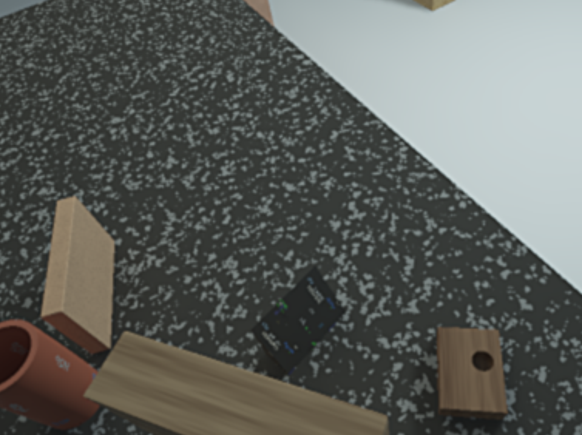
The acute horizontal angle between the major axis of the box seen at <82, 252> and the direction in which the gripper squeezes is 78 deg.
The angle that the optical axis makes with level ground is 49 deg.
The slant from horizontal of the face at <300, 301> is 61 deg.
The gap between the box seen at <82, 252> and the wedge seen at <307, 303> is 6 inches.
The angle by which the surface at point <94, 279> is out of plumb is 0 deg.
